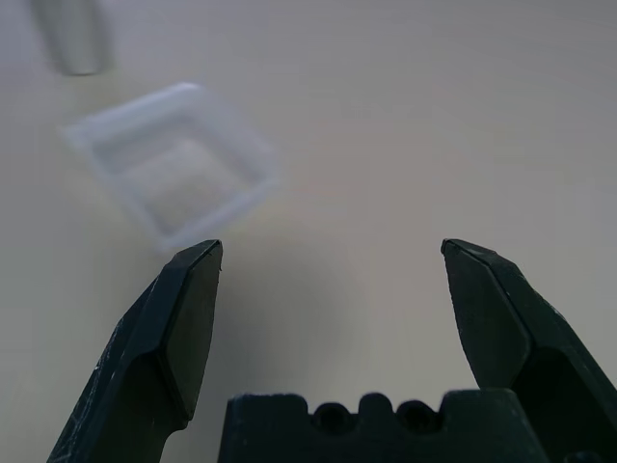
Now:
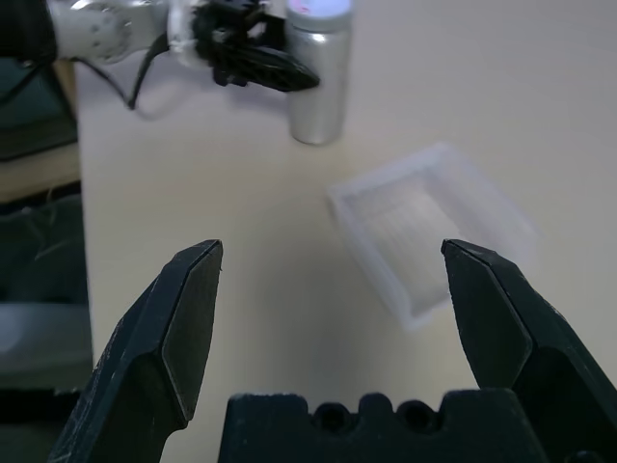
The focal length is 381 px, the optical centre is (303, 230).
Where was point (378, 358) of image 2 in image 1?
[138, 293]
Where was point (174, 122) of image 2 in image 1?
out of view
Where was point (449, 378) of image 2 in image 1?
hidden
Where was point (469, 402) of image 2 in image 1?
on the gripper
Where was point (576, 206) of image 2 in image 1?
[321, 139]
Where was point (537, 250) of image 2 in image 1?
[288, 176]
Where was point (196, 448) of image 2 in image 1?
out of view
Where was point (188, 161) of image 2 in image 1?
out of view
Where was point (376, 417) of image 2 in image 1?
on the gripper
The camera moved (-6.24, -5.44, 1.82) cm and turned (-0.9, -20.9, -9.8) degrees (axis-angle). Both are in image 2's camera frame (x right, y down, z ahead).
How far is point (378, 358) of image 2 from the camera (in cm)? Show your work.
In image 1: (138, 293)
Lens distortion: small
Without the rotation = (138, 293) rotated by (0.9, 20.9, 9.8) degrees = (279, 267)
Shift in x = 279 - 378 = -99 px
Pixels from centre = 279 - 303 = -24 px
Depth = (focal length × move right - pixels from centre × move ahead) / shift = (381 × (-6.24) - (-24) × 1.82) / (-99) = (-2377.44 - (-43.68)) / (-99) = -2333.76 / (-99) = 23.6 cm
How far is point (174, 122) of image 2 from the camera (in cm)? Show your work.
In image 1: out of view, so can't triangulate
Depth by eye ≈ 38.7 cm
